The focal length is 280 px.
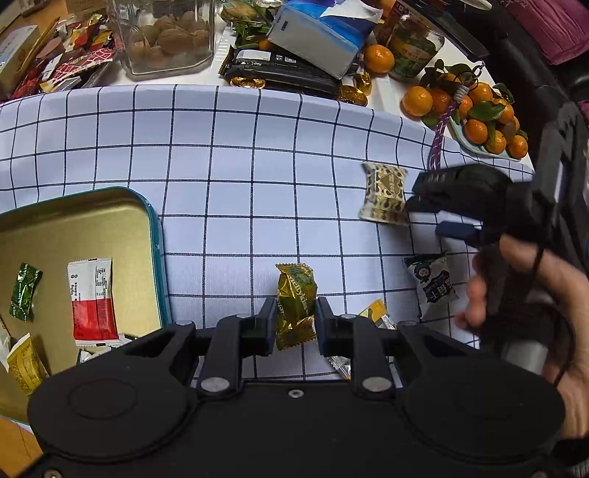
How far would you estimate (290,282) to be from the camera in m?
0.153

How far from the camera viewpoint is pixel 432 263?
0.251 meters

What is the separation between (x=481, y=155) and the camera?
0.348 m

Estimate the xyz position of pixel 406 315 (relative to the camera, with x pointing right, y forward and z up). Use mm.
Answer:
(109, 252, -75)

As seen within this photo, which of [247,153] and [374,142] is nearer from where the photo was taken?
[247,153]

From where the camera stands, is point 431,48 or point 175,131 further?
point 431,48

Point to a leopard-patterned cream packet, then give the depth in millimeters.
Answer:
(384, 194), 267 millimeters

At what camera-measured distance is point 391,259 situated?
0.866ft

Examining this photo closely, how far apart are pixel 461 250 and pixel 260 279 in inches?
9.26

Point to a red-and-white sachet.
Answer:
(93, 302)

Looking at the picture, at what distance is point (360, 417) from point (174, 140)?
0.266 m

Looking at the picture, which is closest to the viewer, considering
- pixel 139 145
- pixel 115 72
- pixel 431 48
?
pixel 139 145

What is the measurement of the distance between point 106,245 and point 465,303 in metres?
0.381

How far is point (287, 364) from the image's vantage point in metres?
0.217

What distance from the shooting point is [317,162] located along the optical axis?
27.5 centimetres

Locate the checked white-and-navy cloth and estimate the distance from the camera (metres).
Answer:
[257,165], 0.260 metres

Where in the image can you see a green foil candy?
(23, 290)

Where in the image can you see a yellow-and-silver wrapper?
(378, 316)

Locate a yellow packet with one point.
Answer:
[23,363]

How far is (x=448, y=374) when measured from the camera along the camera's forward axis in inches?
2.26

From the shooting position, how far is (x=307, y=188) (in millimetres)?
266

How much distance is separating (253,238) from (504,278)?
20.3cm

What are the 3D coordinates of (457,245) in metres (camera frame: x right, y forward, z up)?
(0.190, 0.287, -0.007)
